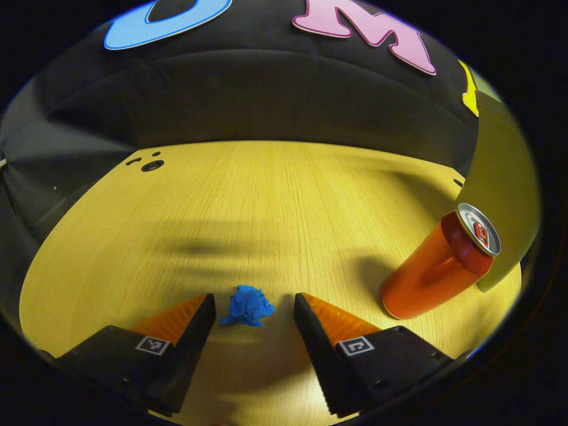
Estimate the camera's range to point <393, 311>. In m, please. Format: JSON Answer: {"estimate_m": 0.124}
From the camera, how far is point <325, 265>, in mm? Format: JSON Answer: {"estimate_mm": 166}
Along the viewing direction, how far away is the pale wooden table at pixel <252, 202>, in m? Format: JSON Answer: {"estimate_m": 0.231}
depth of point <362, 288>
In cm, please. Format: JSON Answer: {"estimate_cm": 14.8}
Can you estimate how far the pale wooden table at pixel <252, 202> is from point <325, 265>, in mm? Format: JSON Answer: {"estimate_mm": 123}
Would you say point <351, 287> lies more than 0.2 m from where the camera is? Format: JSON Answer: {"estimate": false}
